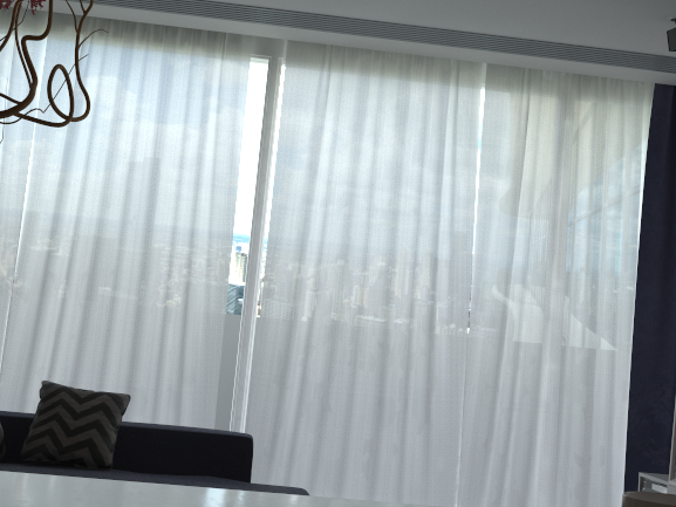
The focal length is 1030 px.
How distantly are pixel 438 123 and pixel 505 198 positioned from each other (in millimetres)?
551

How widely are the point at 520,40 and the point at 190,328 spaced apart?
2.26 metres

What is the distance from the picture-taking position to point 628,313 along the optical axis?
5.69 metres

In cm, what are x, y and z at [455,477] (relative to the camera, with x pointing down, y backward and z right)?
(116, -551, 61)

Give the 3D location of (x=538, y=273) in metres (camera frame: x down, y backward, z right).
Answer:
(0.10, -5.67, 1.09)

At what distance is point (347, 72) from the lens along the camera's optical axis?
5650mm

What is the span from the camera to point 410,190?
5.64 m

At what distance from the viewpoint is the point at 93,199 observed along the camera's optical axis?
5.50 metres

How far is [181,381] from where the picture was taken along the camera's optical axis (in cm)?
540

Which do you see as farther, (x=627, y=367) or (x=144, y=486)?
(x=627, y=367)

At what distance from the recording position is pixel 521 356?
5.64 m

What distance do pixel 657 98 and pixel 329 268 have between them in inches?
82.0

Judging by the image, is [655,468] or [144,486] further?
[655,468]

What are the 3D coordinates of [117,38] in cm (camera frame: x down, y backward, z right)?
(-118, -556, -120)

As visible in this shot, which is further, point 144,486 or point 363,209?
point 363,209

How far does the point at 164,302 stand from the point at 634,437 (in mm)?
2597

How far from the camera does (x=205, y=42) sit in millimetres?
5594

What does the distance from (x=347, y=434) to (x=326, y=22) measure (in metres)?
2.12

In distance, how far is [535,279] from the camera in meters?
5.67

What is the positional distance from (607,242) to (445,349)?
1090 millimetres

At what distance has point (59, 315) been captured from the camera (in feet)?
17.7
